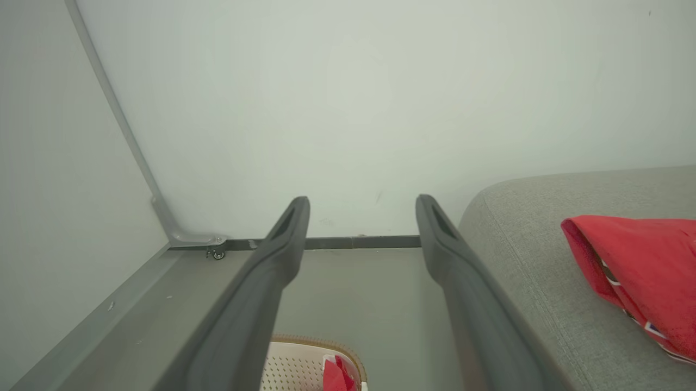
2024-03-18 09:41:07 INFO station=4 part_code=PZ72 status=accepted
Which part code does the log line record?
PZ72
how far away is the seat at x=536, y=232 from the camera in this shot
about 13.7 in
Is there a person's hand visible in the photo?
No, there is no person's hand in view.
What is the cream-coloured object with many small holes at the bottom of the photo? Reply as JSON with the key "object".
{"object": "basket"}
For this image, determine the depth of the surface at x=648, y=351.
about 7.9 in
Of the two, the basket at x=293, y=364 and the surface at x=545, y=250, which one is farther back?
the basket at x=293, y=364
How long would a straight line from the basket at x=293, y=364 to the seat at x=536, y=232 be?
about 19.1 in
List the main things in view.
Gripper fingers, basket, red cloth, grey upholstered furniture, wall, floor
